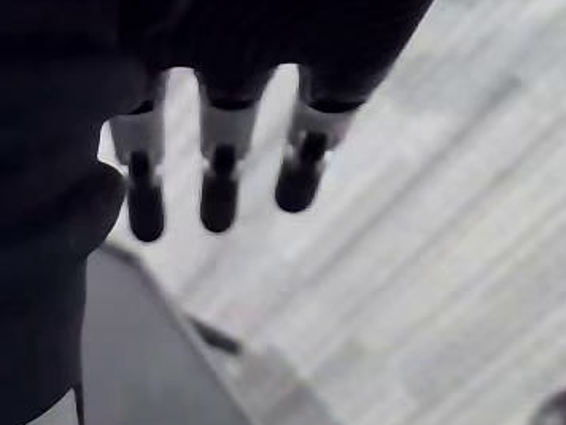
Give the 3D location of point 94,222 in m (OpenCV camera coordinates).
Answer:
(-0.025, 0.001, 0.060)

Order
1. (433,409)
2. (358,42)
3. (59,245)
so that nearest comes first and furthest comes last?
1. (59,245)
2. (358,42)
3. (433,409)

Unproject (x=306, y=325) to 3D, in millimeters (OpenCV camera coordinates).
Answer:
(31, 153, 648)

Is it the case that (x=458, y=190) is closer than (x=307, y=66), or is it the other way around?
(x=307, y=66)

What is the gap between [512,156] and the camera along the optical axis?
2.002ft

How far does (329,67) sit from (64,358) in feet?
0.203

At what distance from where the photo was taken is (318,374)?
24.34 inches

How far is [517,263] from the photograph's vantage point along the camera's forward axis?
1.865 feet

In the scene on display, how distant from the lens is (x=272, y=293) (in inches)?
27.00

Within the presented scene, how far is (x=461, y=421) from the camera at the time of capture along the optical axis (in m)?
0.540

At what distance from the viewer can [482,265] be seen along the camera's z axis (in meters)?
0.584

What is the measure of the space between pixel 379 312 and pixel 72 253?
1.939 feet

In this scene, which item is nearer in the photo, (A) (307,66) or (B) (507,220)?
(A) (307,66)

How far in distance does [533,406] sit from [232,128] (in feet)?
1.724

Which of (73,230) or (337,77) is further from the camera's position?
(337,77)

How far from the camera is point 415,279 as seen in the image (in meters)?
0.615

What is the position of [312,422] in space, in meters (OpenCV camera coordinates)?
(0.039, 0.269, 0.598)

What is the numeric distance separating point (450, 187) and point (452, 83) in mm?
138

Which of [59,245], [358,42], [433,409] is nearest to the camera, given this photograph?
[59,245]

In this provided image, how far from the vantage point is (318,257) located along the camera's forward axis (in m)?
0.677

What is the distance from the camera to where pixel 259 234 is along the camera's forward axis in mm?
727

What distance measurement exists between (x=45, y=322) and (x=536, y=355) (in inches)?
22.60

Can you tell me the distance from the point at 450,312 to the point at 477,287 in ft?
0.132
